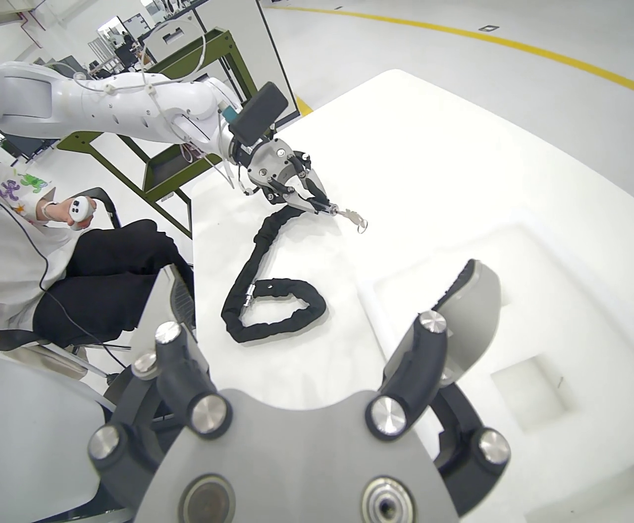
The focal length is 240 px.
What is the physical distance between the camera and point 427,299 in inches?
9.53

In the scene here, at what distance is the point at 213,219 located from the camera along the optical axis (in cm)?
51.4

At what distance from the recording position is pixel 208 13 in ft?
3.99

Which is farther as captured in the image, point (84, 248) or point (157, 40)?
point (157, 40)

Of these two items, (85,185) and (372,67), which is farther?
(85,185)

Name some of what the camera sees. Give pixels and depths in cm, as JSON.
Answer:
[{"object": "white foam tray", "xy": [519, 296], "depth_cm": 21.1}]

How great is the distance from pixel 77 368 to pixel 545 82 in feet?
8.37

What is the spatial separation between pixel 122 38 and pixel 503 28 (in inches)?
240.08

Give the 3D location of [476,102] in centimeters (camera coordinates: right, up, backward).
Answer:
(94.9, 85.5, -125.2)

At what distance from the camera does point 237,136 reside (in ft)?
0.86

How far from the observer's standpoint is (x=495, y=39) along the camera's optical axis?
1502mm

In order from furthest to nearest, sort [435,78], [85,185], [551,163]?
[85,185], [435,78], [551,163]

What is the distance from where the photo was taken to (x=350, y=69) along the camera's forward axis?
195.3cm

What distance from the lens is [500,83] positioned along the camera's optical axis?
126.5 cm

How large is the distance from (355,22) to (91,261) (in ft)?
11.51

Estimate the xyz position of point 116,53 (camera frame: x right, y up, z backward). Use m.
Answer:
(-3.535, 3.679, -3.957)

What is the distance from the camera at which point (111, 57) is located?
403.7 centimetres

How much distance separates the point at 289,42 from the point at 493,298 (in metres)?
4.13
